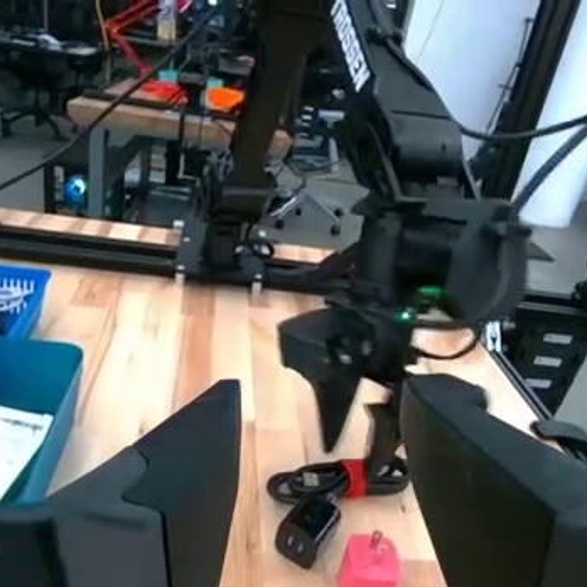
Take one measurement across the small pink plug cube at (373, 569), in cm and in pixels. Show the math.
Physical span ~ 3.9 cm
Opposite edges: (341, 569), (400, 569)
Apparent span = 400 - 341 = 59 px
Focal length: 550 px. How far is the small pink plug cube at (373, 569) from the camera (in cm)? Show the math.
Distance from the camera = focal length * physical span / apparent span = 550 * 3.9 / 59 = 36.4 cm
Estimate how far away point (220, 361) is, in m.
0.610
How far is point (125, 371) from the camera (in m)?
0.562
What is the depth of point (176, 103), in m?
2.019
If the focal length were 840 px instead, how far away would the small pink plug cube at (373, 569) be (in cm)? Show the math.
Distance from the camera = focal length * physical span / apparent span = 840 * 3.9 / 59 = 55.5 cm
